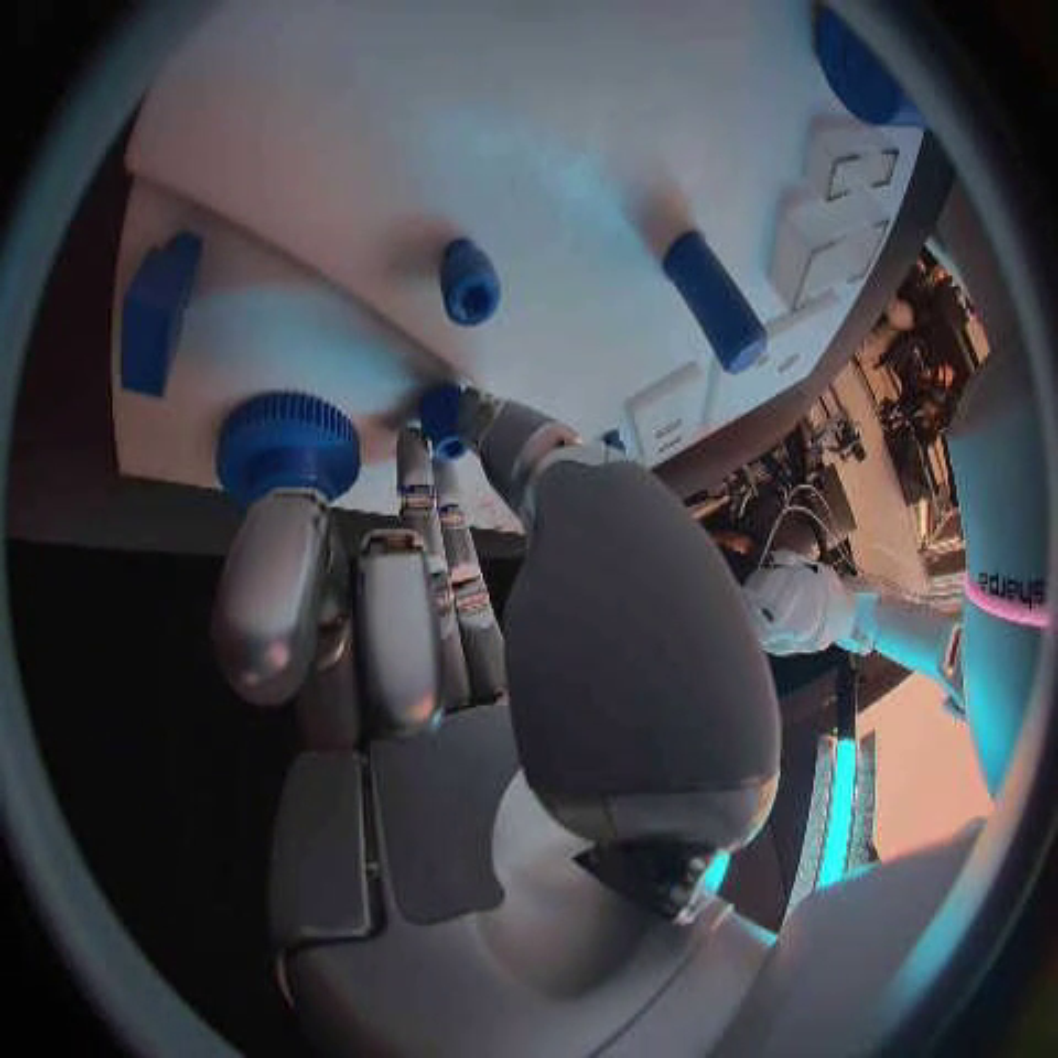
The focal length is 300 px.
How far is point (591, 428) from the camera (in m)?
0.181
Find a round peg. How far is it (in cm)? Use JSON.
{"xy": [470, 281], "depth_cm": 5.5}
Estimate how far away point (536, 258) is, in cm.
7.0
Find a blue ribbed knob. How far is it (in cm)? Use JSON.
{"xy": [289, 448], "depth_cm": 8.7}
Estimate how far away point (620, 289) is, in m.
0.087
